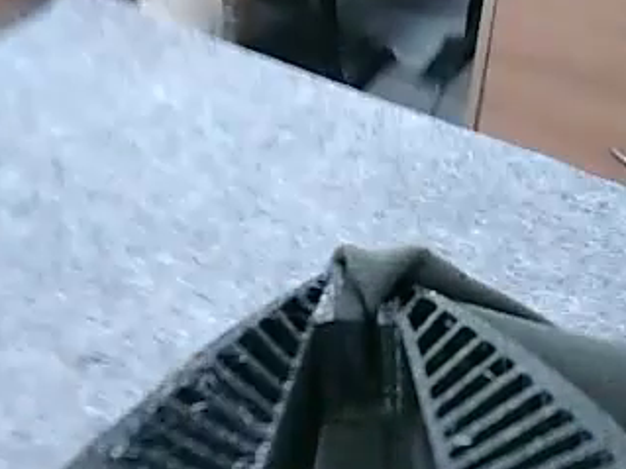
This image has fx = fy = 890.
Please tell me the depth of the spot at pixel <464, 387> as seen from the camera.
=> Around 99 mm.
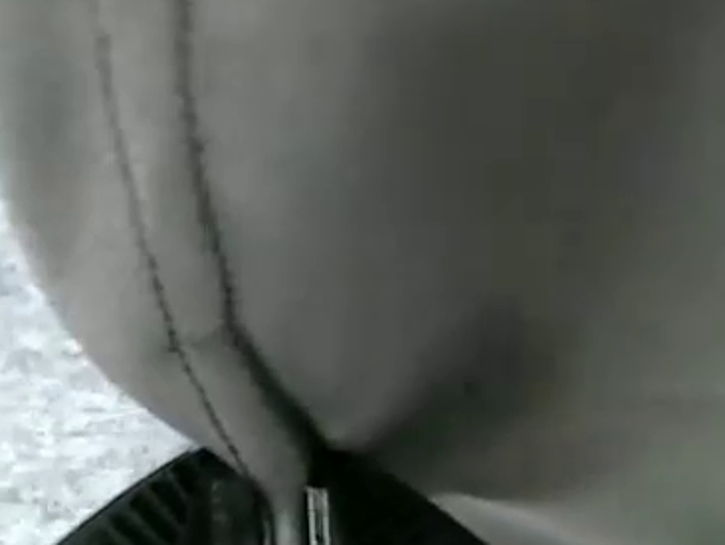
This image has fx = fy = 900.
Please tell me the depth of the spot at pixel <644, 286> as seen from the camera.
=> Around 120 mm.
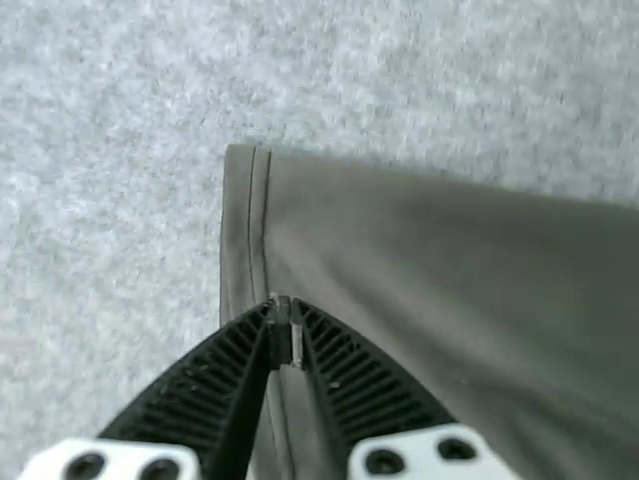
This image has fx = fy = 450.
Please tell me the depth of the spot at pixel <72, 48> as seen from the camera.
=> Around 190 mm.
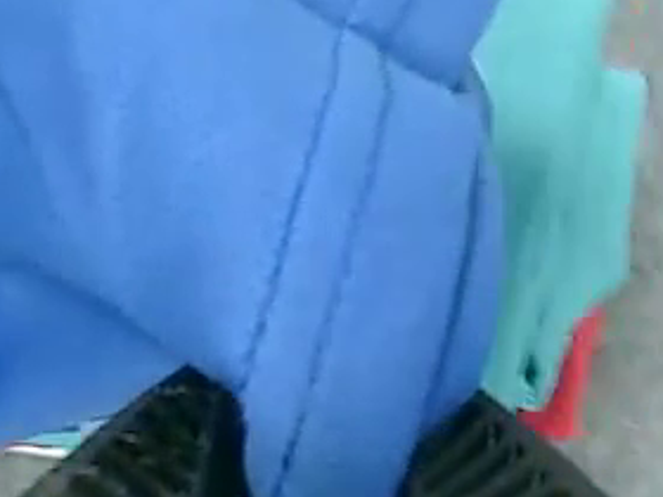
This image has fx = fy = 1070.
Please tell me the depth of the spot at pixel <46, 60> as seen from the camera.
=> Around 139 mm.
